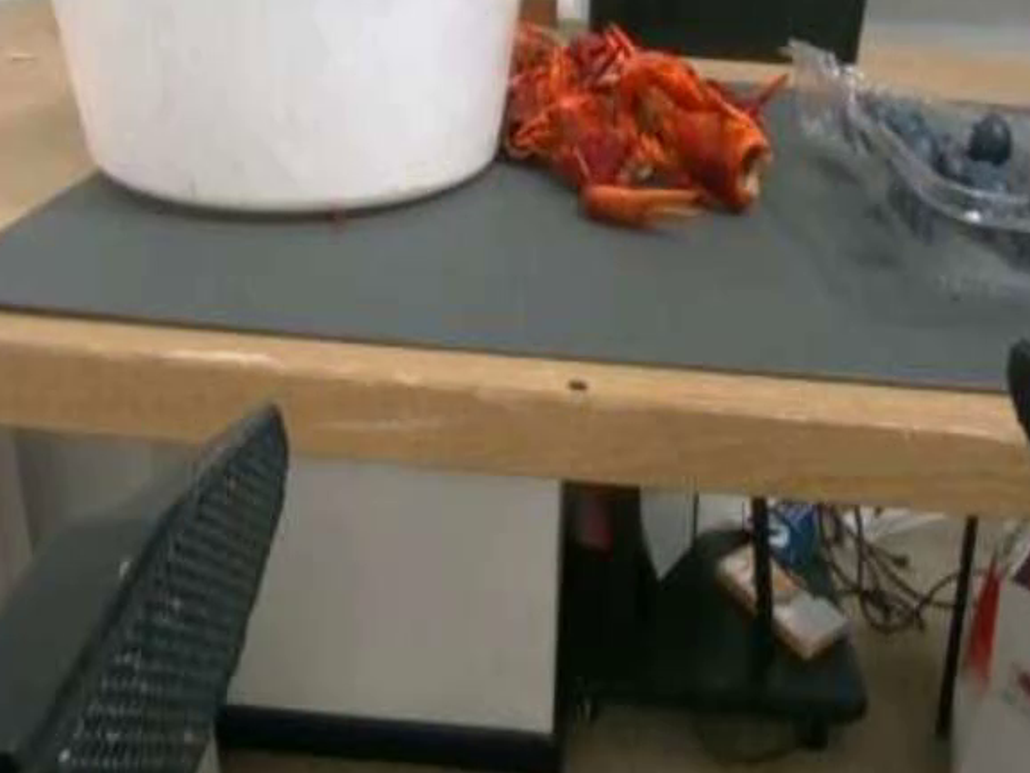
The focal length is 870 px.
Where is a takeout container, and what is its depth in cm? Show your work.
Position in the image: (287, 47)
Edge pixels: (62, 36), (509, 58)
Apparent size = sqrt((509 - 62)**2 + (58 - 36)**2) = 448 px
Real size ~ 17.7 cm
Distance = focal length * real size / apparent size = 870 * 17.7 / 448 = 34.4 cm
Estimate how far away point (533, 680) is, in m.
1.123
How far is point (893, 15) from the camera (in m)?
2.777
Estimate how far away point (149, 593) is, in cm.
8.4
